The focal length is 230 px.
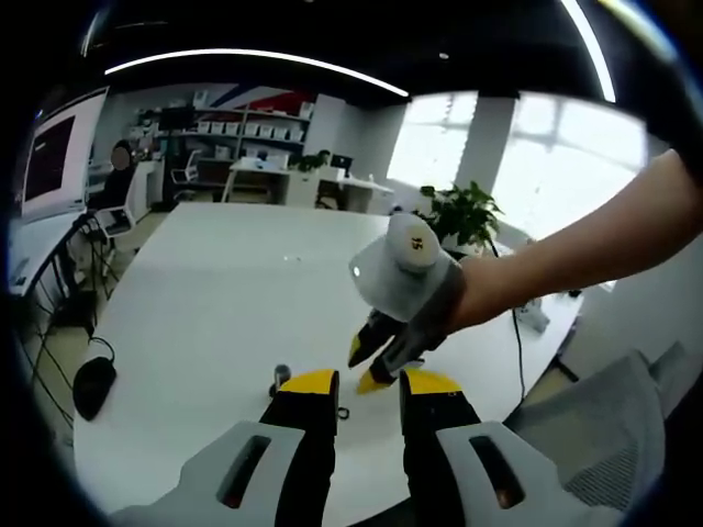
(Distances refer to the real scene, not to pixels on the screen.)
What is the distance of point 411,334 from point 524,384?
15.40 inches

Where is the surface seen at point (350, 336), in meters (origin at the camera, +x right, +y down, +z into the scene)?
(-0.027, 0.125, 0.412)

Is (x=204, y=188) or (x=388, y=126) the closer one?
(x=204, y=188)

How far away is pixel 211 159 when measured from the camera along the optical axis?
144.47 inches

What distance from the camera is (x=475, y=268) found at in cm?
19.7

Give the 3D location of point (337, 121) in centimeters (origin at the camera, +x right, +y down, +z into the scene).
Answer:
(-64.3, -333.7, 452.0)

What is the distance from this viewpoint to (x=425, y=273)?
0.520ft

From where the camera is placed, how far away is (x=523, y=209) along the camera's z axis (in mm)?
2059

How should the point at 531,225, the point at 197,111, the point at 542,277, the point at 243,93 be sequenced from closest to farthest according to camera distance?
the point at 542,277, the point at 531,225, the point at 197,111, the point at 243,93

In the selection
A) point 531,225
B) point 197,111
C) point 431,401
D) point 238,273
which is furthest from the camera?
point 197,111

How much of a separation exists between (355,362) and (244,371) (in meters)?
0.162

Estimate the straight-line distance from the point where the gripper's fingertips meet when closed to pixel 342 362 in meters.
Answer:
0.248

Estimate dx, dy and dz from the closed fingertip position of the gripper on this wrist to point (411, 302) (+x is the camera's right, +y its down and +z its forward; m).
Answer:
(0.037, -0.025, 0.047)

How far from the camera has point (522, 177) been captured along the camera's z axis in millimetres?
2018

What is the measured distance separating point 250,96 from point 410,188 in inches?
159.18

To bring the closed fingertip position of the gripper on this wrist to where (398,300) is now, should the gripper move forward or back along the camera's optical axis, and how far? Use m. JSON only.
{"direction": "forward", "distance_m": 0.046}

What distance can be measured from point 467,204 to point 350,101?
5065 mm

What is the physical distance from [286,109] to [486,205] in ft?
16.420

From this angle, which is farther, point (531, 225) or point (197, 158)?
point (197, 158)

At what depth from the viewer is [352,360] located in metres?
0.280

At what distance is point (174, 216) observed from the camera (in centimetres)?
67.7

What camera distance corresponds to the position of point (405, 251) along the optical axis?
148 mm

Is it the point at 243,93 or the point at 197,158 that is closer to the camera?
the point at 197,158

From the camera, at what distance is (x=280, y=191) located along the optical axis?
3.097 metres

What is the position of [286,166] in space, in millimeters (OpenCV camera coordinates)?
(-1107, -1408, 2877)

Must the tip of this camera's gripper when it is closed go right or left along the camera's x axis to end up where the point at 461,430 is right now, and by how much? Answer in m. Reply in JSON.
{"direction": "right", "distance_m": 0.032}

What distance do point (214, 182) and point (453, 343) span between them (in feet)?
16.804
